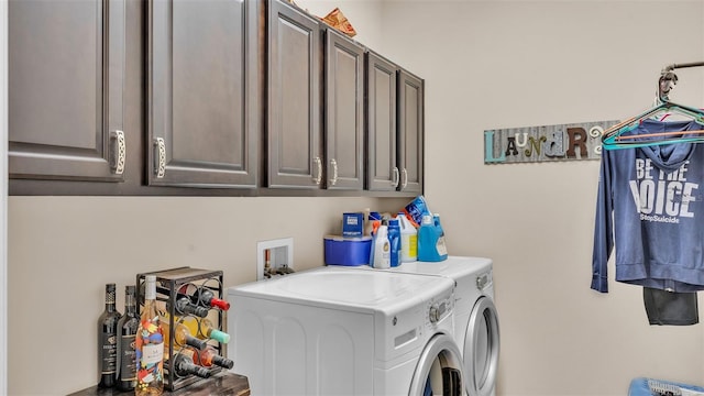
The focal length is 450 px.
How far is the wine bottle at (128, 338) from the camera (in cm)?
128.6
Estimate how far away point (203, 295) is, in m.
1.409
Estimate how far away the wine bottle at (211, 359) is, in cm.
139.6
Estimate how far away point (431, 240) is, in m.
2.527
